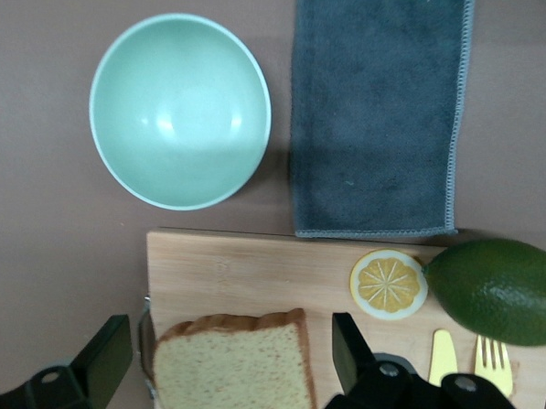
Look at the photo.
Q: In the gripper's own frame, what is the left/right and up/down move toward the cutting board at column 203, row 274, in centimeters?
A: 3.3 cm to the left and 3.0 cm down.
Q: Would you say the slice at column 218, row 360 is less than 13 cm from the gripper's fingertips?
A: No.
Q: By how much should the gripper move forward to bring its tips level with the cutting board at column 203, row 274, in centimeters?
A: 14.4 cm.
